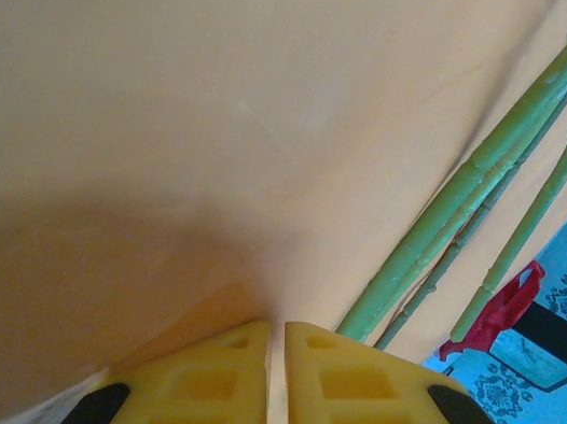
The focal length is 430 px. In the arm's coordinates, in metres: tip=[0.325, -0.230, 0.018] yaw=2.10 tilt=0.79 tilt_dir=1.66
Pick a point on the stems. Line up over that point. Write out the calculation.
Stems: pixel (475, 184)
Going straight down, the gripper lands at: (265, 328)
Gap right in the image ~ 0.074 m
Gap up in the image ~ 0.004 m
Image right, in the arm's axes = (cos(yaw), sin(yaw)) = (cos(2.10), sin(2.10)) = (-0.505, 0.863)
Image up, in the arm's axes = (-sin(yaw), cos(yaw)) = (-0.863, -0.505)
Move = gap right * image right + gap up * image up = 0.074 * (-0.505, 0.863) + 0.004 * (-0.863, -0.505) = (-0.041, 0.062) m
Goal = tip + move = (0.325, -0.230) + (-0.041, 0.062) = (0.284, -0.168) m
Distance to move = sqrt((-0.041)**2 + 0.062**2) = 0.074 m
Lined up to begin with (within 0.02 m)? 0.074 >= 0.02, so no
